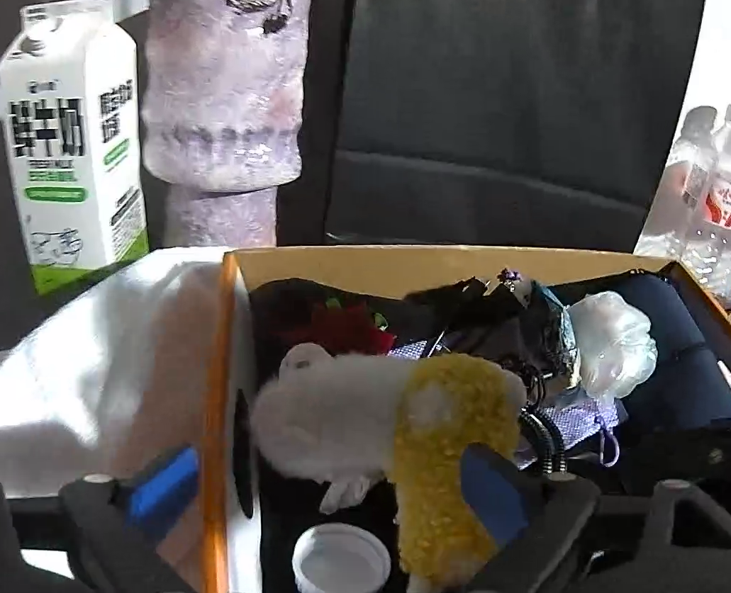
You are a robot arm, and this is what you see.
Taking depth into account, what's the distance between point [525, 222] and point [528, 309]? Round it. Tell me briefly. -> Roughly 12 cm in a straight line.
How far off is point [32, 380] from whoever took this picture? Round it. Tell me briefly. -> 20 cm or so.
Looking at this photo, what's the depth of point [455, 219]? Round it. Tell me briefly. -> 38 cm.
